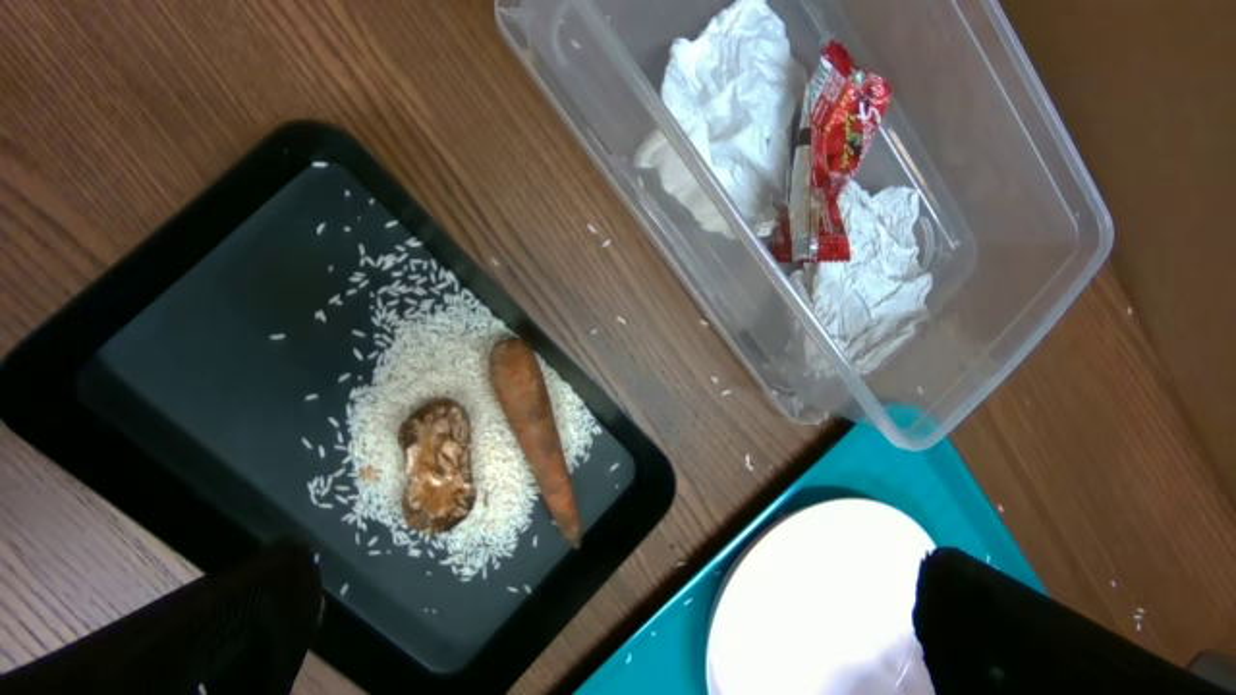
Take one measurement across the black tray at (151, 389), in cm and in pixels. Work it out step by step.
Physical span ≈ 27.5 cm
Edges: (144, 244), (542, 648)
Span in the image = √((542 − 144)² + (648 − 244)²) = 567 px
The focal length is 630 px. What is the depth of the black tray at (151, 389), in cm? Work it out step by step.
Depth = focal length × physical span / span in the image = 630 × 27.5 / 567 = 30.6 cm
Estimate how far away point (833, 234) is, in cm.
34.1
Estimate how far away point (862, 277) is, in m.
0.40
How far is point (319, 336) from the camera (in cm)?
31.9
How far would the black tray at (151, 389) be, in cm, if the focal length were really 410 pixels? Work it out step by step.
Depth = focal length × physical span / span in the image = 410 × 27.5 / 567 = 19.9 cm
